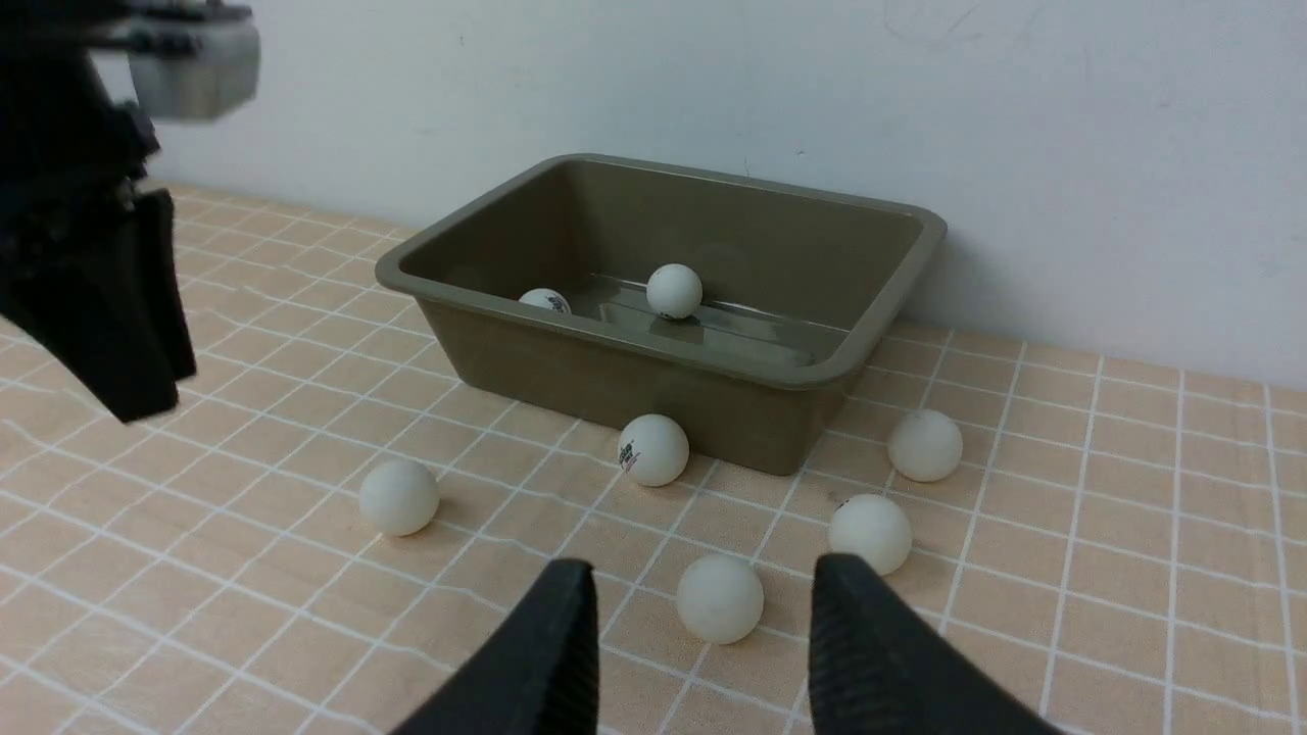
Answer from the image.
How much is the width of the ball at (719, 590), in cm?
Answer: About 3.9 centimeters.
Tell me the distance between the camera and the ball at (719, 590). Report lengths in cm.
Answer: Maybe 41.4 centimeters.
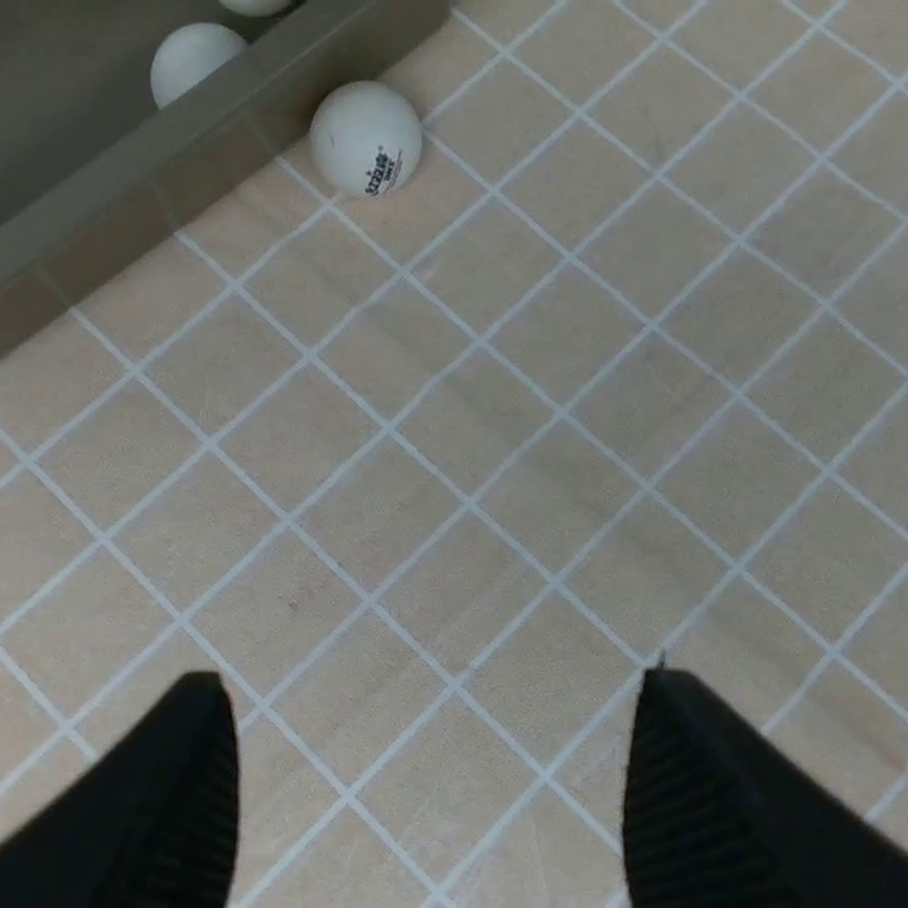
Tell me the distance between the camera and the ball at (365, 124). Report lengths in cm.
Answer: Maybe 39.4 centimeters.
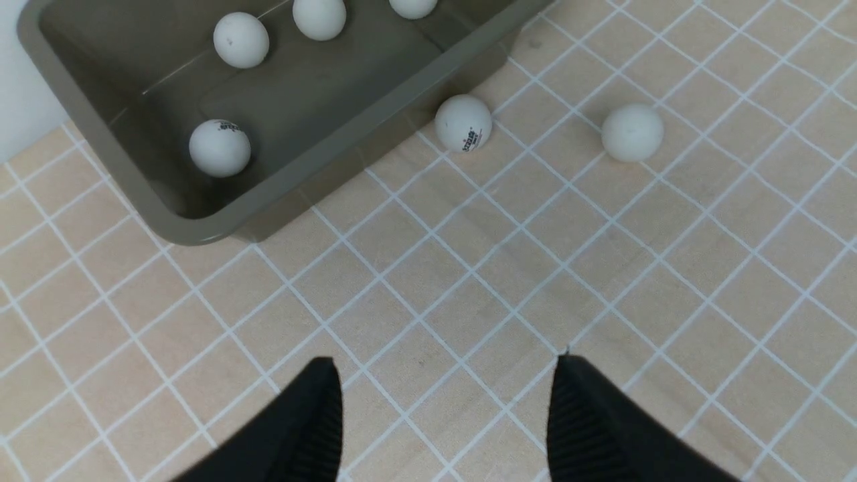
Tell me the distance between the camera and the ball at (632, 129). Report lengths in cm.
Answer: Maybe 40.0 centimeters.
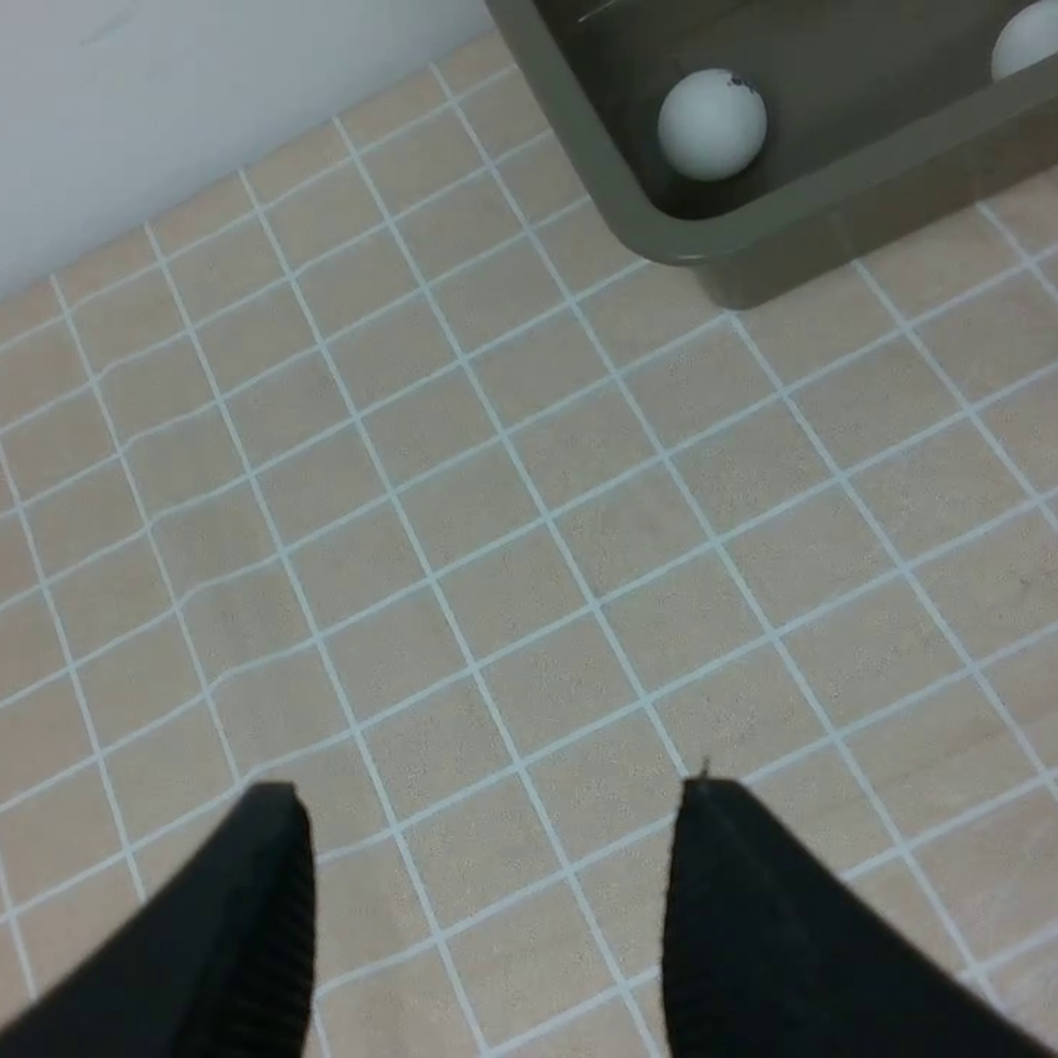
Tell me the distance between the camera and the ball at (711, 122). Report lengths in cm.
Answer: Maybe 48.6 centimeters.
